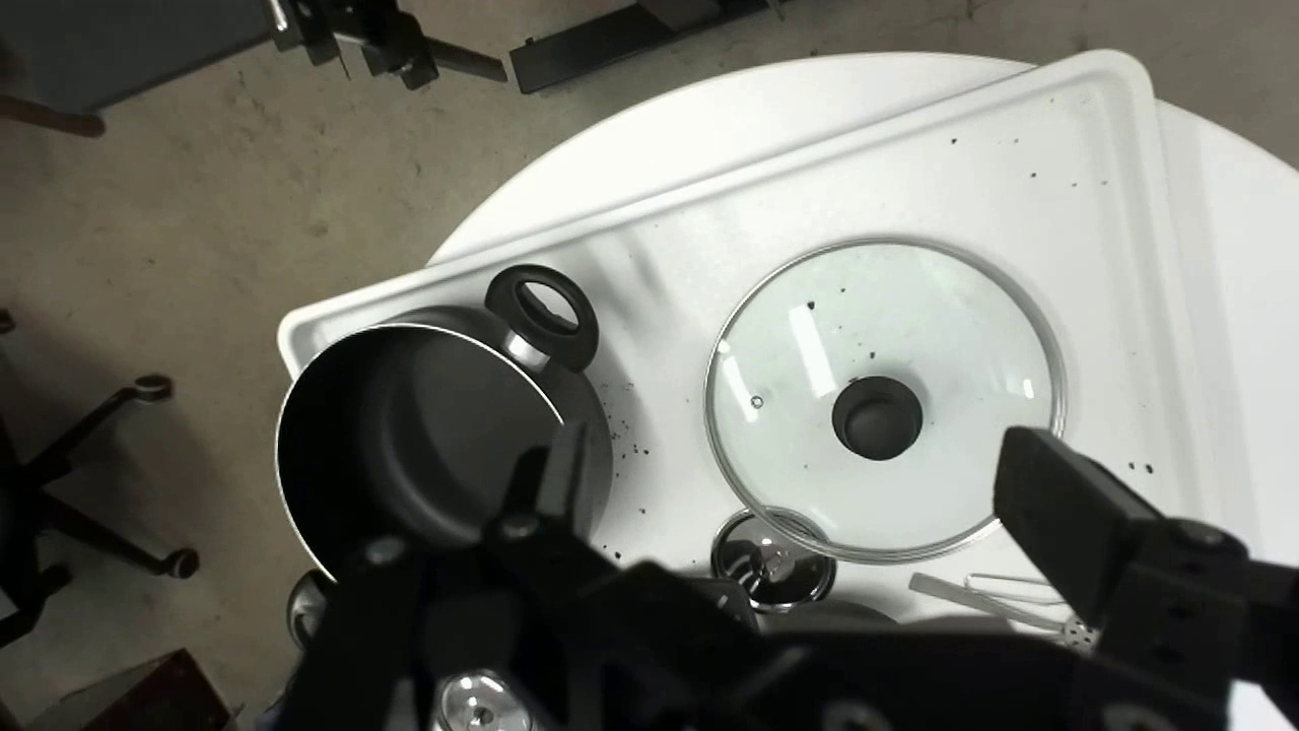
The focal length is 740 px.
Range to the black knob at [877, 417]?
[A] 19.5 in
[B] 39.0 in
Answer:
[A] 19.5 in
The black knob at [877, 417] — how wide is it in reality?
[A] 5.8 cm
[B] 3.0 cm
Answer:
[A] 5.8 cm
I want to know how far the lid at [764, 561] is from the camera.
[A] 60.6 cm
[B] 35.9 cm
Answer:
[A] 60.6 cm
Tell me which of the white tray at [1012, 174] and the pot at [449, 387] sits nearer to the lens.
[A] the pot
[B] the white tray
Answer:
[B] the white tray
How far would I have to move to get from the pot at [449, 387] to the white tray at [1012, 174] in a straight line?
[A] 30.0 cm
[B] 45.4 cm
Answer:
[B] 45.4 cm
